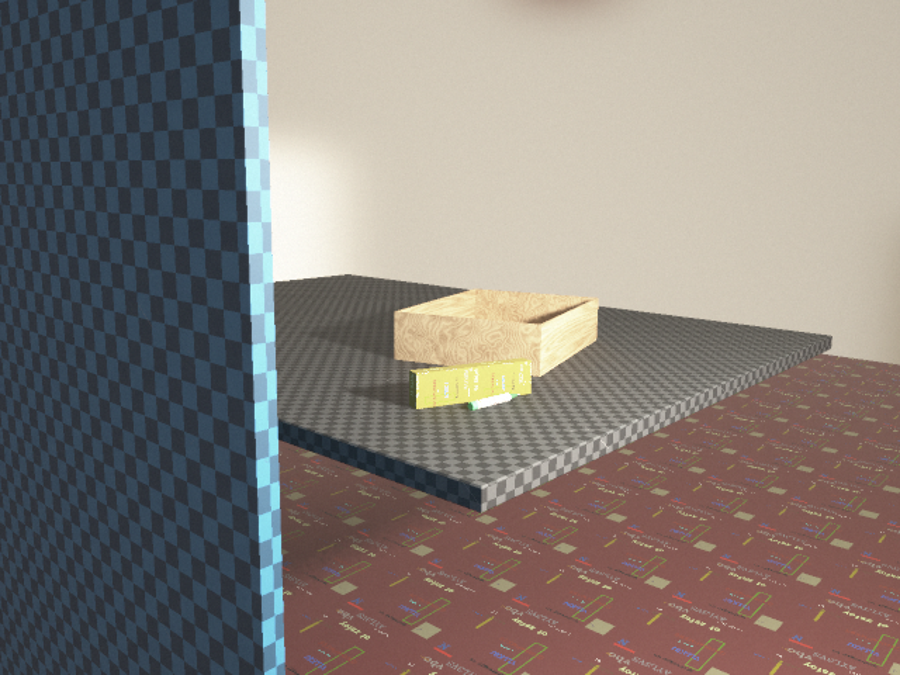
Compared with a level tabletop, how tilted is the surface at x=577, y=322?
around 90°

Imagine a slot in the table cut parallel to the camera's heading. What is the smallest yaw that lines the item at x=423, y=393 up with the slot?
around 61°

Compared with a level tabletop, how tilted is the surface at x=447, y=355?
around 90°

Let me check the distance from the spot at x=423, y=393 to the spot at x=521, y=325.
around 264 millimetres

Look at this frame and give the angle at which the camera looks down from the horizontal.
around 11°

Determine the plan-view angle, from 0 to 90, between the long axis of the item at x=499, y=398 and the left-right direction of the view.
around 43°

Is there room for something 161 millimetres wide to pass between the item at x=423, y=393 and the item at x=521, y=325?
nope

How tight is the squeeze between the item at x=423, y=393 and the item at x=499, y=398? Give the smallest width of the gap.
around 12 millimetres

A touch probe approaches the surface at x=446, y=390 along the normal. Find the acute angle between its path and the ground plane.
around 0°

